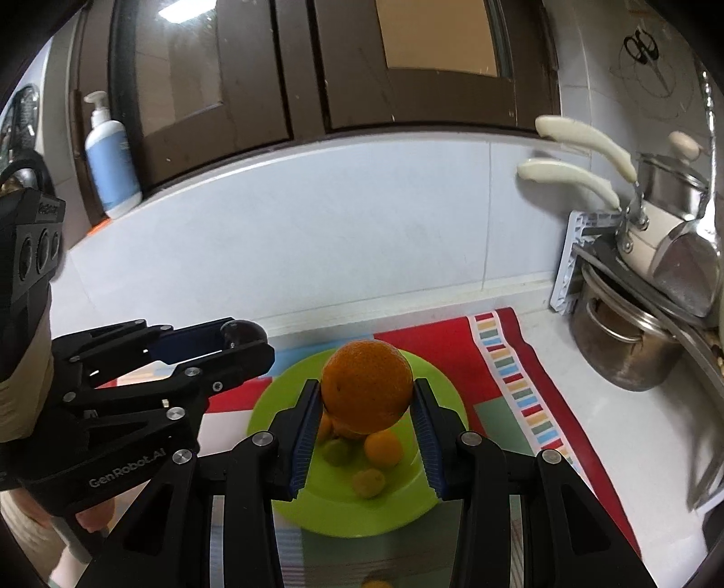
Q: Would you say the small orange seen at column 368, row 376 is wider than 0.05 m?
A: No.
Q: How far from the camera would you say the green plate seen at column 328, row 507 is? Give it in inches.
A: 7.6 in.
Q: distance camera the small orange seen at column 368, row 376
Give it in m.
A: 0.099 m.
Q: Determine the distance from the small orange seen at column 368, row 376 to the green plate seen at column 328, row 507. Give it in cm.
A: 17.3 cm.
